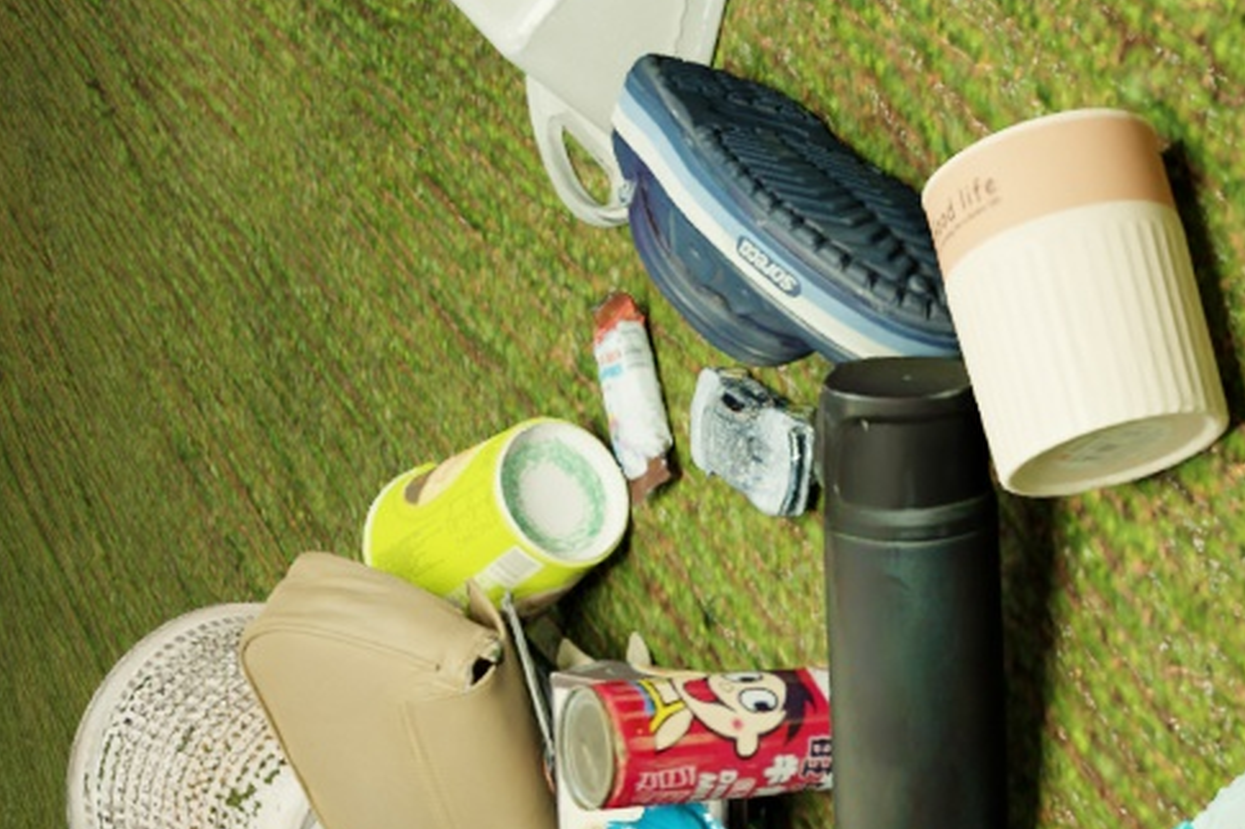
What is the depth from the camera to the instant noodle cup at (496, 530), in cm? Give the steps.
Opposite edges: (368, 565), (616, 462)
Physical size parallel to the image plane ≈ 14.1 cm
Apparent size = √((616 − 368)² + (565 − 462)²) = 269 px
Focal length ≈ 2360 px
Depth = focal length × physical size / apparent size = 2360 × 14.1 / 269 = 123.7 cm
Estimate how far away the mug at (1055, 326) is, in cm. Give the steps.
Opposite edges: (1026, 121), (1118, 485)
Physical size parallel to the image plane ≈ 12.9 cm
Apparent size = √((1118 − 1026)² + (485 − 121)²) = 375 px
Depth = focal length × physical size / apparent size = 2360 × 12.9 / 375 = 81.2 cm
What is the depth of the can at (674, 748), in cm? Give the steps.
Opposite edges: (554, 741), (831, 737)
Physical size parallel to the image plane ≈ 11.7 cm
Apparent size = √((831 − 554)² + (741 − 737)²) = 277 px
Depth = focal length × physical size / apparent size = 2360 × 11.7 / 277 = 99.7 cm
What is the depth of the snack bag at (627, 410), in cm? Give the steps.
Opposite edges: (611, 295), (652, 495)
Physical size parallel to the image plane ≈ 10.2 cm
Apparent size = √((652 − 611)² + (495 − 295)²) = 204 px
Depth = focal length × physical size / apparent size = 2360 × 10.2 / 204 = 118.0 cm
